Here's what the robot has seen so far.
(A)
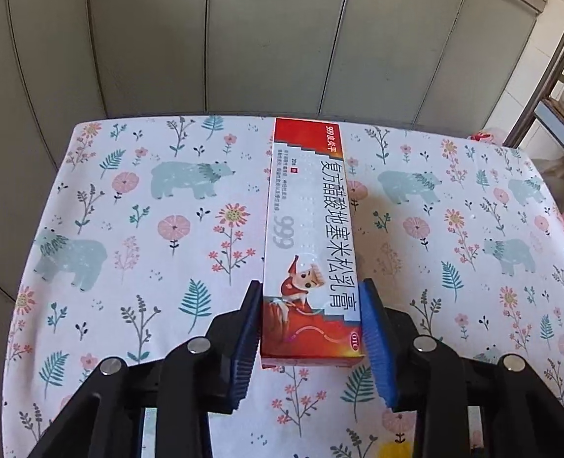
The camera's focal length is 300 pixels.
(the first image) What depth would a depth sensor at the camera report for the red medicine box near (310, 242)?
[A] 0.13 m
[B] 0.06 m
[A] 0.13 m

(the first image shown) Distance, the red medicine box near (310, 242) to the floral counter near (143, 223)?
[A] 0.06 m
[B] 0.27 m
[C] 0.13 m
[C] 0.13 m

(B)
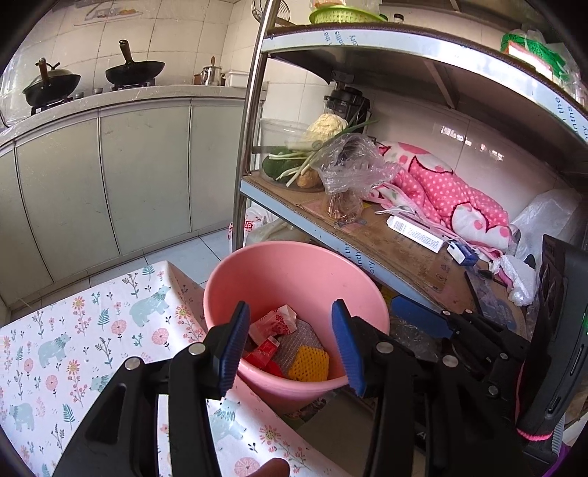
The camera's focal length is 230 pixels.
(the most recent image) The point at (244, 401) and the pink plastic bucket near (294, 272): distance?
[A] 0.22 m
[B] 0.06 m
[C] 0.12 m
[A] 0.22 m

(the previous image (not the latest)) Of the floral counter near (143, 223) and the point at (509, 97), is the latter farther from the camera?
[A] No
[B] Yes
[B] Yes

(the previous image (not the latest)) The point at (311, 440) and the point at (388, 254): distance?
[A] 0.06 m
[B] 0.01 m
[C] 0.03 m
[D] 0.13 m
[D] 0.13 m

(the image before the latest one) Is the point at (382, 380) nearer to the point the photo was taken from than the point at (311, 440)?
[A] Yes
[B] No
[A] Yes

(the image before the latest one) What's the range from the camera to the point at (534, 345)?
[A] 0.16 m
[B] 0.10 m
[A] 0.16 m

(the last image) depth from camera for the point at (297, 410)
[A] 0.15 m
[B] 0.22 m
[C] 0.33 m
[C] 0.33 m

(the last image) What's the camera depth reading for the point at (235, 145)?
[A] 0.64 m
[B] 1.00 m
[B] 1.00 m

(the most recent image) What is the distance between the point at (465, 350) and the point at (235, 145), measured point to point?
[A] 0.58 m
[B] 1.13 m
[B] 1.13 m

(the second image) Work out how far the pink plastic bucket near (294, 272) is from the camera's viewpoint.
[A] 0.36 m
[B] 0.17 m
[A] 0.36 m

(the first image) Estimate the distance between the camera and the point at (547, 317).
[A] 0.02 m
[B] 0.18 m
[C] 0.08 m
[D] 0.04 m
[B] 0.18 m

